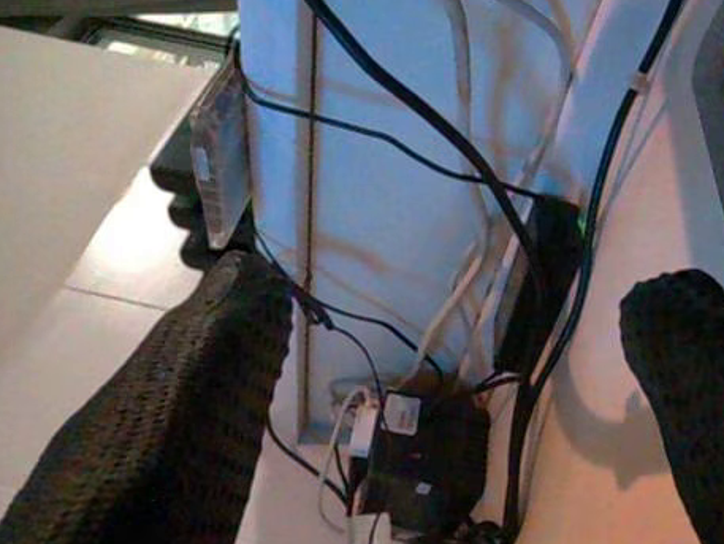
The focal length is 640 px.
Query: Find the depth of the point at column 523, row 107. Measure in inches. Just the number.
Result: 15.2
Query: From the camera's point of view, is the point at column 314, row 194 more than 10in away? (Y/N)
Result: Y
Query: Is distance camera to the point at column 366, row 422 smaller than 18in? (Y/N)
Result: N
Query: Out of the point at column 371, row 203 and the point at column 323, row 265, which is closer in?
Result: point at column 371, row 203
Query: depth from camera for the point at column 686, row 473
Measure in inches. Just the number.
Result: 3.2
Query: distance from camera to the point at column 346, row 319 in inches? Just the number.
Result: 24.3
Query: What is the direct line distance between the point at column 371, row 203 and the point at column 314, row 194 in inches? Just the number.
Result: 1.9
